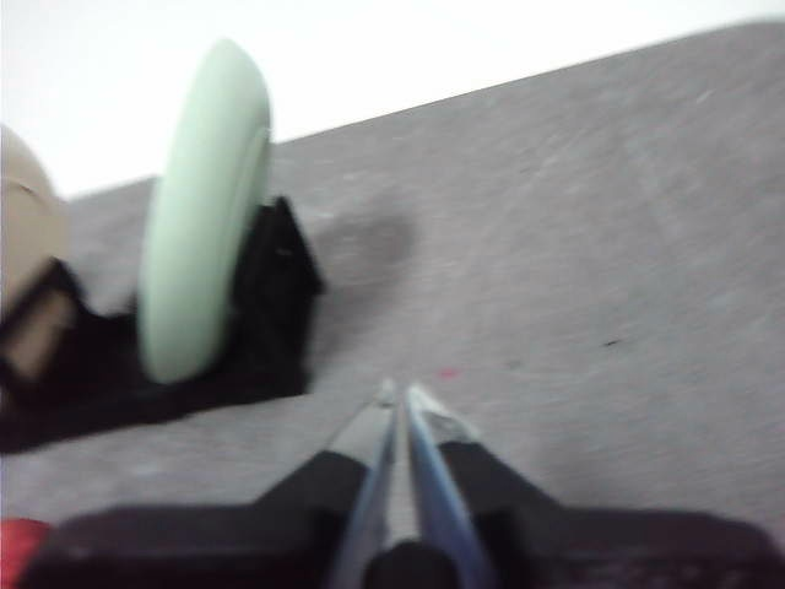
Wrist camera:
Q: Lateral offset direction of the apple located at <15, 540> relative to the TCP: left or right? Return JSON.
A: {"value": "left"}
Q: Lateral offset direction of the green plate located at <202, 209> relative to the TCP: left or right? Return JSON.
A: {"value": "left"}
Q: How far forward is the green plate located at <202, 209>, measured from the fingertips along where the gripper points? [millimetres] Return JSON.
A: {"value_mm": 126}
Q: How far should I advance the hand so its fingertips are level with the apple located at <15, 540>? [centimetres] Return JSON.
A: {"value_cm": 4.3}
